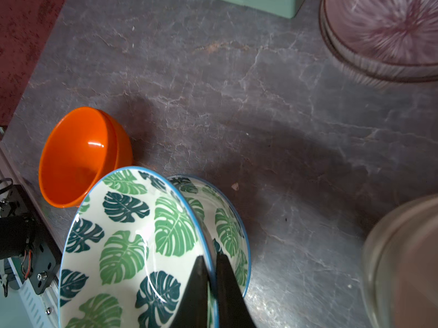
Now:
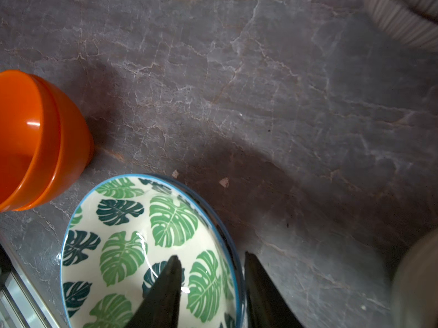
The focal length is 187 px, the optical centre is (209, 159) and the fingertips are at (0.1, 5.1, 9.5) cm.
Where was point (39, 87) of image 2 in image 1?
[104, 119]
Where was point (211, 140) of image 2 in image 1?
[225, 154]
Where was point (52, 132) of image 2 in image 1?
[111, 151]
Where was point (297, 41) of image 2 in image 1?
[288, 79]
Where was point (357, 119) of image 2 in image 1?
[336, 136]
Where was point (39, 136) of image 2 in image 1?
[104, 154]
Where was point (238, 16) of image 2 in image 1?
[244, 62]
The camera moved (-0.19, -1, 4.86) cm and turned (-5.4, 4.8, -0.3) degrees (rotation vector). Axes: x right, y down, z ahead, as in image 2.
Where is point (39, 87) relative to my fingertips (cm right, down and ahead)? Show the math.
Same point in image 1: (104, 119)
Lens distortion: small
Without the rotation = (104, 119) rotated by (5.4, -4.8, 0.3) degrees = (79, 97)
Disparity in x = 79 − 39 = 40 px
Pixels from centre = 79 − 209 = -130 px
Depth = (focal length × move right − pixels from centre × move ahead) ÷ disparity = (187 × (-0.19) − (-130) × 4.86) ÷ 40 = (-35.53 − (-631.8)) ÷ 40 = 596.27 ÷ 40 = 14.9 cm
Right of the camera ≈ -13.6 cm
Down from the camera ≈ -5.4 cm
From the fingertips = (right, down, depth) − fingertips = (-13.6, -5.4, 14.9) − (0.1, 5.1, 9.5) = (-13.7, -10.5, 5.4) cm
Would closing now pinch that exact spot? no
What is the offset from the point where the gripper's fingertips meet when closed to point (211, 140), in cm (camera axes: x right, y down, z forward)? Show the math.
Same point in image 1: (225, 154)
Lens distortion: small
Without the rotation = (225, 154) rotated by (5.4, -4.8, 0.3) degrees = (209, 136)
Disparity in y = 136 − 140 = -4 px, too small to triangulate
Depth ≈ 16.8 cm
Right of the camera = (x − centre x) × depth ÷ focal length = (211 − 209) × 16.8 ÷ 187 = 0.2 cm
Down from the camera = (y − centre y) × depth ÷ focal length = (140 − 159) × 16.8 ÷ 187 = -1.7 cm
From the fingertips = (right, down, depth) − fingertips = (0.2, -1.7, 16.8) − (0.1, 5.1, 9.5) = (0.1, -6.8, 7.3) cm
Would closing now pinch that exact spot? no
